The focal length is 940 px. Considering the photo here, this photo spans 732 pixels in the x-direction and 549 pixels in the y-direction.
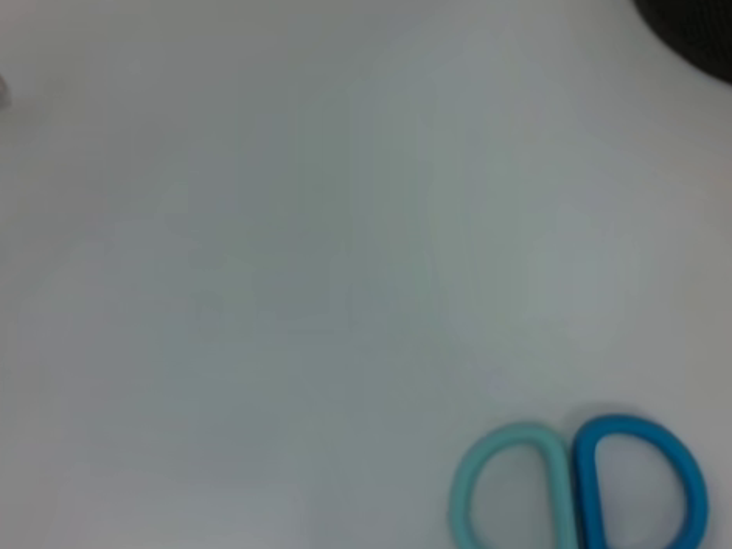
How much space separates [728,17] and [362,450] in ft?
0.39

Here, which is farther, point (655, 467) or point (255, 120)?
point (255, 120)

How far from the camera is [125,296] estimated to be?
0.727 feet

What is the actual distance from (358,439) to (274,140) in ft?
0.24

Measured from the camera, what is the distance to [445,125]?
0.22m

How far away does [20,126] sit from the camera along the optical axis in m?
0.23

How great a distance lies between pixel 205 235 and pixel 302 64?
4.8 centimetres

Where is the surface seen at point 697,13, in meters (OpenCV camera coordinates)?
(0.070, -0.056, 0.201)

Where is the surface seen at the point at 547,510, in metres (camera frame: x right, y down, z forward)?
(0.038, 0.050, 0.198)

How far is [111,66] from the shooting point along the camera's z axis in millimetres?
236

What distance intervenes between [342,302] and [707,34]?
99 mm

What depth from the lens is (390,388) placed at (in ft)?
0.68

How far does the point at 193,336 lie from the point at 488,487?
75 mm

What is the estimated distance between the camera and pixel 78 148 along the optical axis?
0.761 ft

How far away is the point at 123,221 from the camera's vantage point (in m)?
0.23

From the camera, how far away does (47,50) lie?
23.9 cm

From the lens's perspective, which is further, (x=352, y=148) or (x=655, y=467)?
(x=352, y=148)

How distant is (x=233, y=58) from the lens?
232 millimetres

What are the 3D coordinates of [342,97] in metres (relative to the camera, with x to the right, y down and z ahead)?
(-0.006, -0.042, 0.226)

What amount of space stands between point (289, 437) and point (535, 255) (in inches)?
2.69
